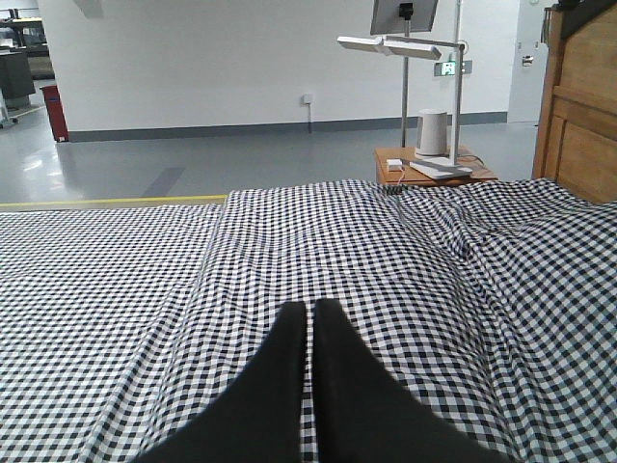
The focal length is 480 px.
What's the distance from my viewpoint to pixel (x=141, y=54)? Use meters. I'd say 4.24m.
closer to camera: pixel (x=427, y=315) or pixel (x=251, y=300)? The closer one is pixel (x=427, y=315).
How far away does pixel (x=473, y=210) sit from the point where this was shot? Use meters. Approximately 1.28m.
Estimate the camera's range to pixel (x=213, y=247). Use meters. Looks like 1.13m.
Tell me if pixel (x=502, y=368) is nearer to the camera than 0.3m. Return a boolean. False
quick q: pixel (x=605, y=77) under 0.7m from the cam? Return a boolean. False
